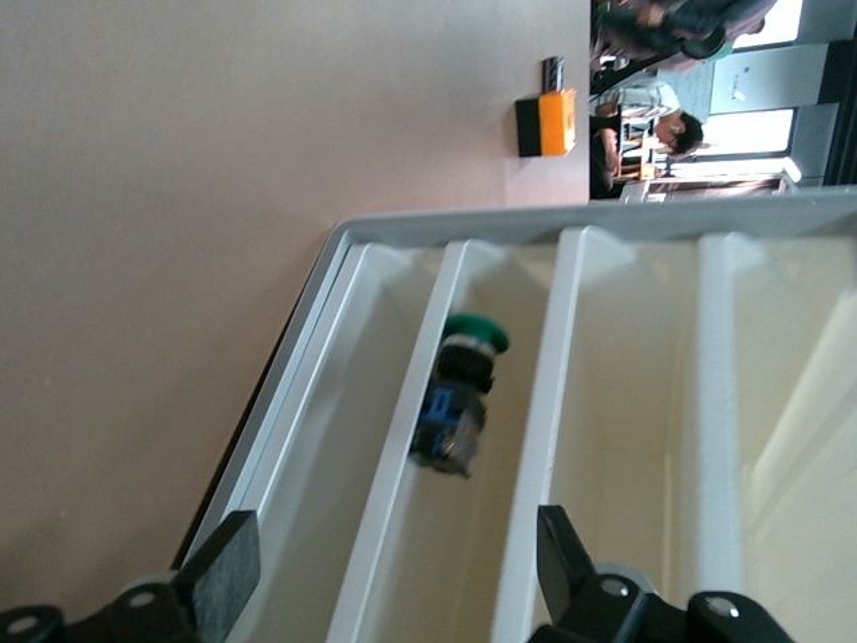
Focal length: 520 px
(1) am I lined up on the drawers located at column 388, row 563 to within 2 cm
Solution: Nope
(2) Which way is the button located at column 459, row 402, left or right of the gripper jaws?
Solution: Right
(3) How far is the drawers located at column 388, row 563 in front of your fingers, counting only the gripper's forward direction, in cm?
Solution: ~5.5 cm
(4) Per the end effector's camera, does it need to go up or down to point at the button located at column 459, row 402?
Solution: Up
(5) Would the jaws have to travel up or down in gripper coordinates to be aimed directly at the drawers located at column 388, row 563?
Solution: Down
